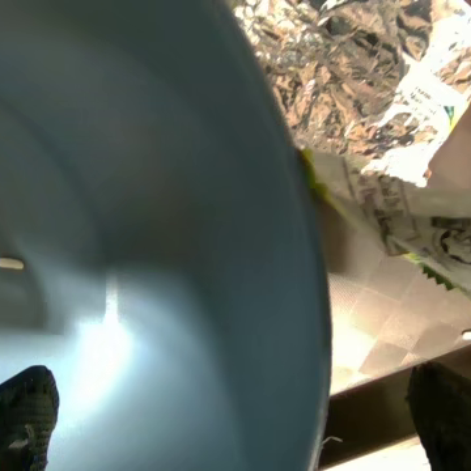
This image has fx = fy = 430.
What is the lateral distance, with direction, from the gripper tips to the foil wrapper near (378, 66)? Answer in inches. -> right: 1.3
After a 3 in push forward along its pointing axis, is the end effector still shy of the foil wrapper near (378, 66)? Reply YES or NO. -> NO
